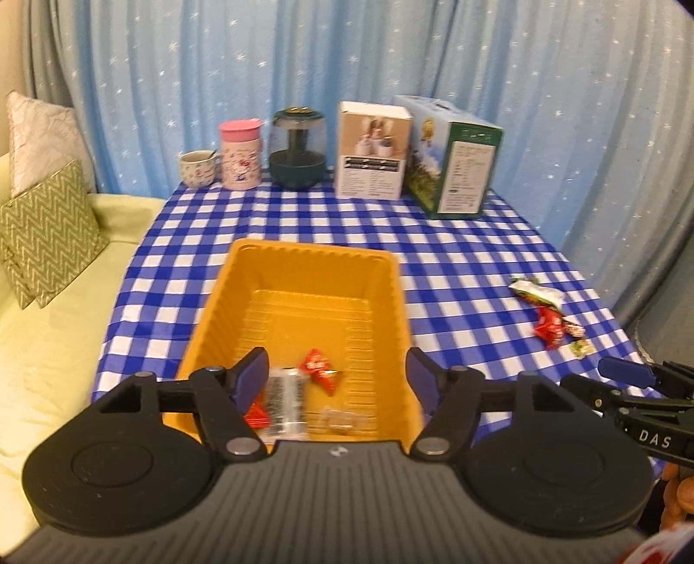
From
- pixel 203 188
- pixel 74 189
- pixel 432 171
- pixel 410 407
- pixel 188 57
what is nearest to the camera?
pixel 410 407

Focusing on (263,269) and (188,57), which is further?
(188,57)

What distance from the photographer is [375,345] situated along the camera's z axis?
0.380 m

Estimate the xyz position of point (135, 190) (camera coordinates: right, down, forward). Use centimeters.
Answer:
(-80.7, -33.5, 108.5)

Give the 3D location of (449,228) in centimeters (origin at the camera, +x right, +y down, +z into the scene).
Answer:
(21.8, -9.0, 60.5)

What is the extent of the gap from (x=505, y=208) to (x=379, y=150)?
1.154 feet

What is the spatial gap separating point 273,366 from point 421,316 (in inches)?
8.18

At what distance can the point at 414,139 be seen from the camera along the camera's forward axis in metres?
0.636

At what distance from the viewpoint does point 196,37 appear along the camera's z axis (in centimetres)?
70.3

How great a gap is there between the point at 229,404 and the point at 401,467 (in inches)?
1.81

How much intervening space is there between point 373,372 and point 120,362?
30.8 cm

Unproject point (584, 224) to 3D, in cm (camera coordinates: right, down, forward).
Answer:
(91.4, -18.3, 93.4)

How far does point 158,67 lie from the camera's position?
0.744 metres

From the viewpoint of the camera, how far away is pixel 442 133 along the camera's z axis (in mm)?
526

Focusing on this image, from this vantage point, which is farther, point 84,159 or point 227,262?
point 84,159

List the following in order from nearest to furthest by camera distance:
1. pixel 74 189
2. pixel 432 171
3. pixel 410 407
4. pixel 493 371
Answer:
pixel 410 407
pixel 493 371
pixel 432 171
pixel 74 189

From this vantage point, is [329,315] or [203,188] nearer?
[329,315]

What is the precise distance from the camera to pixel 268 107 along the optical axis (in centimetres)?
83.0

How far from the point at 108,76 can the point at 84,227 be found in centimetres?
55.7

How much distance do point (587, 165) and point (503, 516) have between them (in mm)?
1206

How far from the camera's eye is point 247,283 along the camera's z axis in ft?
1.364

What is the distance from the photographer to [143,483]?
0.043 m

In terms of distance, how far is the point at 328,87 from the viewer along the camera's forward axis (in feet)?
2.674
